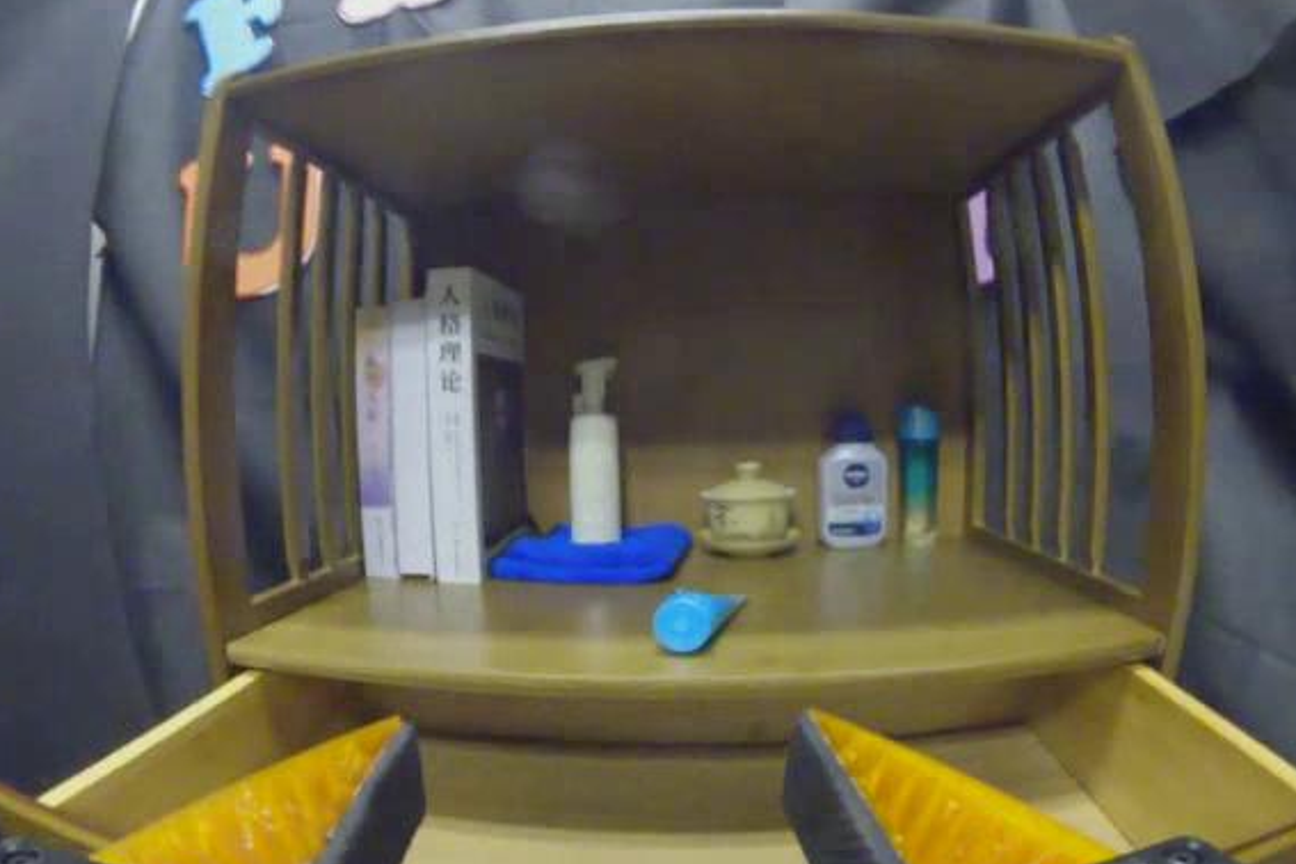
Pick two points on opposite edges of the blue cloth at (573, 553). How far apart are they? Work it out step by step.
True size: about 14.3 cm
Opposite edges: (501, 553), (686, 553)
Size in the image = 686 - 501 = 185 px
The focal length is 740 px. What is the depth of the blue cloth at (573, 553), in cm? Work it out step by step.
Depth = focal length * true size / size in the image = 740 * 14.3 / 185 = 57.2 cm
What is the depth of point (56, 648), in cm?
84.1
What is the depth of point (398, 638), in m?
0.399
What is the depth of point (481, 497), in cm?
54.9
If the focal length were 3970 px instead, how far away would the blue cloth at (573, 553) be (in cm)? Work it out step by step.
Depth = focal length * true size / size in the image = 3970 * 14.3 / 185 = 306.9 cm
